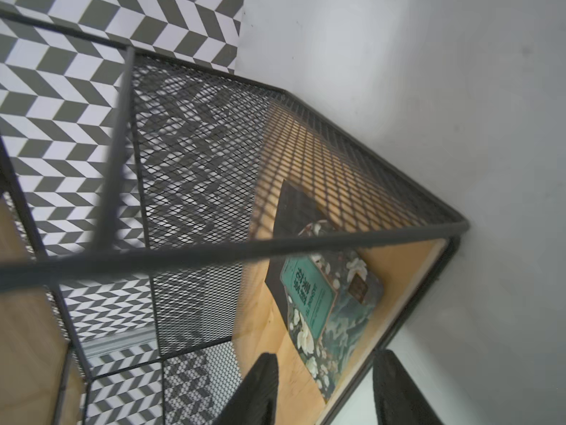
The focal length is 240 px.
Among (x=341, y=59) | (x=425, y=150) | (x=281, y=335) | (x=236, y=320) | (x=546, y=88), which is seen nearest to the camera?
(x=546, y=88)

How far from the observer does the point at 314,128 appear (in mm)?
133

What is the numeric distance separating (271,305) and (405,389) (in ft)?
0.398

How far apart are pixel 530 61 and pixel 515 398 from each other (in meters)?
0.089

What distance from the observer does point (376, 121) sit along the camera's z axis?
106 millimetres

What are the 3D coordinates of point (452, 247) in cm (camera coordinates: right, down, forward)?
(6.0, 1.2, 8.0)

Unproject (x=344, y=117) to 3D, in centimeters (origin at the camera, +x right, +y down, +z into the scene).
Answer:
(3.2, -4.6, 12.4)

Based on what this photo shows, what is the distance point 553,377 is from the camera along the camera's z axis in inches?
2.23

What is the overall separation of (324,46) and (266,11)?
103 millimetres

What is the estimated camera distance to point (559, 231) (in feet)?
0.183

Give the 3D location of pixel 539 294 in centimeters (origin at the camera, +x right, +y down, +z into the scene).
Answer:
(7.1, 2.1, 5.9)

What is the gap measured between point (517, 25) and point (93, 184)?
1.508 feet

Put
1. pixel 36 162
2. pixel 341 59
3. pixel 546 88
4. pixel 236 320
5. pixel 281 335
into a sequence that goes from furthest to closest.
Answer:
pixel 36 162
pixel 236 320
pixel 281 335
pixel 341 59
pixel 546 88

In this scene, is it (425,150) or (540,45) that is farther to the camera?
(425,150)

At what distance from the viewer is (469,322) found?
7.5cm

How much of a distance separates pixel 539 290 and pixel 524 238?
0.044 ft

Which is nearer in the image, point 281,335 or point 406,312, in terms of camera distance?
point 406,312

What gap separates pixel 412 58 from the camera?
0.089m

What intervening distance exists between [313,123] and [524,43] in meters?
0.089

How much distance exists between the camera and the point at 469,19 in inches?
2.81

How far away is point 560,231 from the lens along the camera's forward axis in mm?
55

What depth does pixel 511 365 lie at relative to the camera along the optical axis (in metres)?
0.065

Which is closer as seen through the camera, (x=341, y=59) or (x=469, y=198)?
(x=469, y=198)
